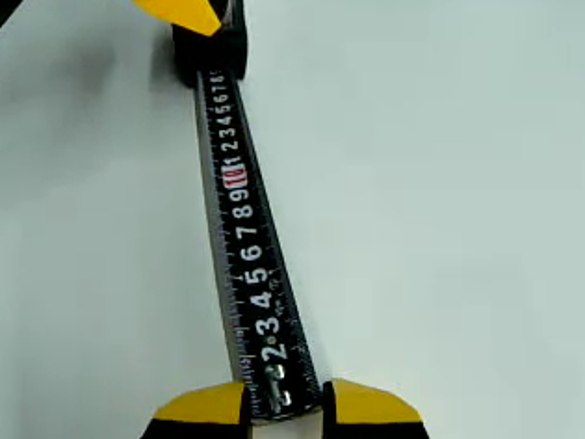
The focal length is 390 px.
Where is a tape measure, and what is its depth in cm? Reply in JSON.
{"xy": [266, 335], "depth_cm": 12.0}
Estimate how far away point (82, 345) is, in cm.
13.4
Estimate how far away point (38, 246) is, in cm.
16.3
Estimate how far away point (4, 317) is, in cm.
13.8
